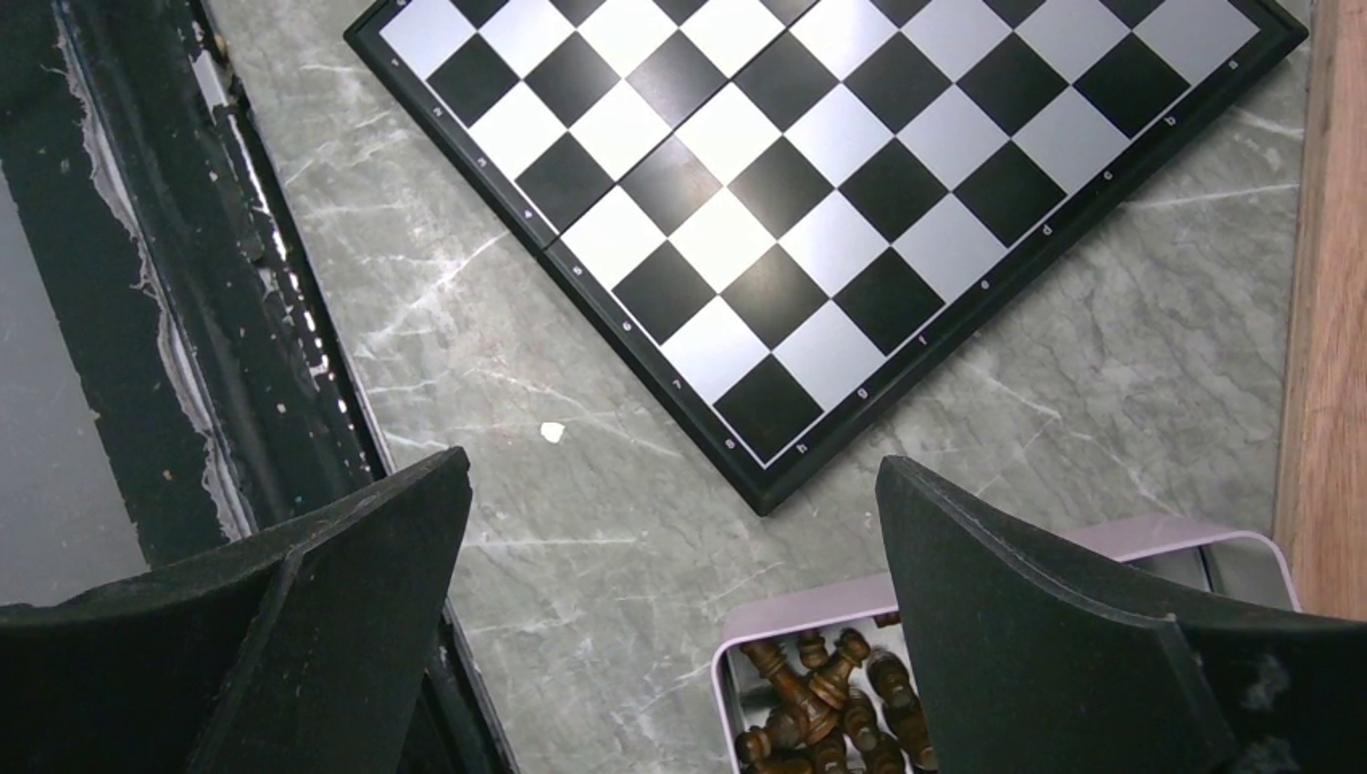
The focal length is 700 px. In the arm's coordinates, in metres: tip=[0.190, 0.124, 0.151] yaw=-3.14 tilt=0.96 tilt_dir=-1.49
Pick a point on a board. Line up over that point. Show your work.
Board: at (790, 176)
Where the gripper would land: (722, 459)
Error right in the picture ≈ 0.028 m
Error up in the picture ≈ 0.113 m
Picture right, in the arm's axes = (cos(yaw), sin(yaw)) = (cos(-3.14), sin(-3.14)) = (-1.000, -0.002)
Picture up, in the arm's axes = (-sin(yaw), cos(yaw)) = (0.002, -1.000)
Move = error right × picture right + error up × picture up = 0.028 × (-1.000, -0.002) + 0.113 × (0.002, -1.000) = (-0.028, -0.113) m
Goal = tip + move = (0.190, 0.124) + (-0.028, -0.113) = (0.162, 0.011) m
Length of the move = √((-0.028)² + (-0.113)²) = 0.116 m
Lined up already (within 0.02 m)? 0.116 ≥ 0.02, so no
